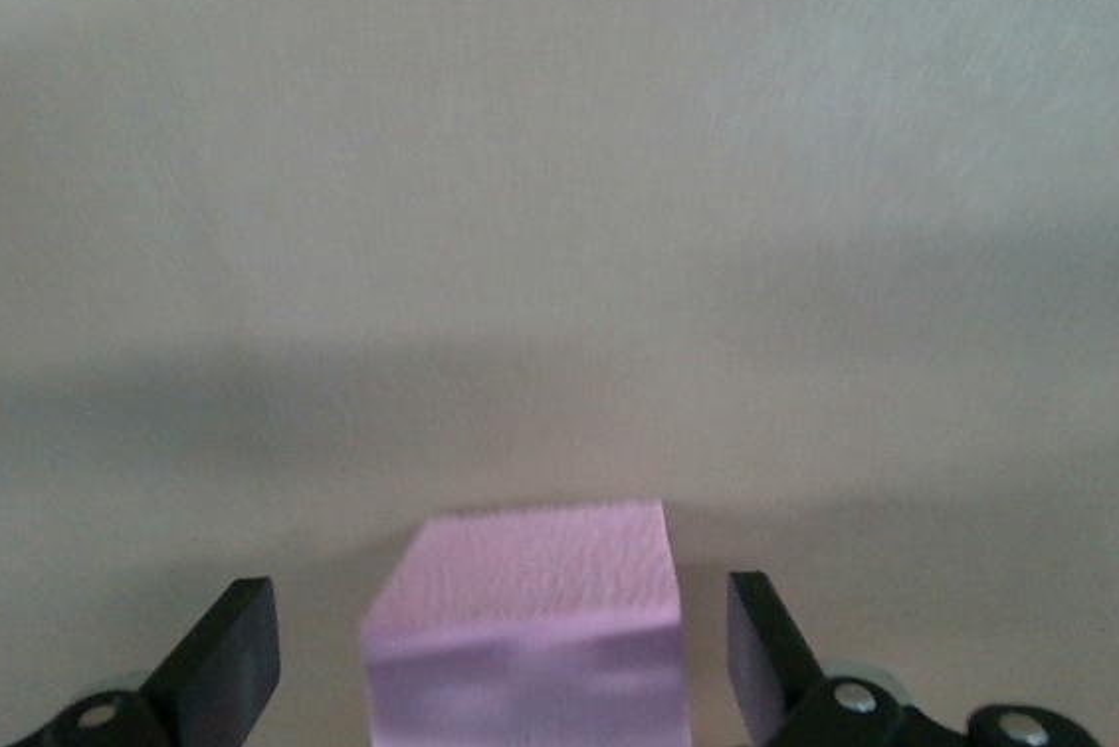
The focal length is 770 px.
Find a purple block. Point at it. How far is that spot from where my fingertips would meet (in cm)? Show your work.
Where the fingertips would meet: pixel (505, 585), depth ≈ 16.4 cm
Purple block: pixel (521, 635), depth ≈ 13.6 cm
Ahead = object depth − fingertip depth = 13.6 − 16.4 = -2.8 cm
Right of the fingertips ≈ 0.5 cm
Down from the fingertips ≈ -0.1 cm
Total distance = √(ahead² + right² + down²) = √((-2.8)² + 0.5² + (-0.1)²) = 2.8 cm
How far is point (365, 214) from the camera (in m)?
0.19
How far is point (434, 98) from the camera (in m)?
0.19
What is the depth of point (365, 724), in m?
0.20
